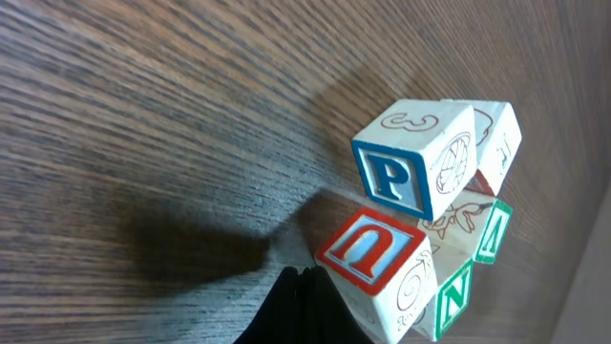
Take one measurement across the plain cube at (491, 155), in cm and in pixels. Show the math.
Actual span ≈ 3.9 cm
Edge pixels: (478, 101), (500, 187)
Span in the image = √((500 - 478)² + (187 - 101)²) = 89 px
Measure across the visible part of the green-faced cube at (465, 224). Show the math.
Actual span ≈ 2.6 cm
Edge pixels: (454, 245), (482, 195)
Span in the image = √((482 - 454)² + (245 - 195)²) = 57 px
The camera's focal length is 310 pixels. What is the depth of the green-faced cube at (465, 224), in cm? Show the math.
Distance from the camera = focal length · actual span / span in the image = 310 · 2.6 / 57 = 14.1 cm
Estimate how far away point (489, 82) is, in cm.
17.1
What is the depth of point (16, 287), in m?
0.06
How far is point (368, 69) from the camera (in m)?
0.11
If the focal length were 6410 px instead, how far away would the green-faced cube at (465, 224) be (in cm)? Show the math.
Distance from the camera = focal length · actual span / span in the image = 6410 · 2.6 / 57 = 292.4 cm
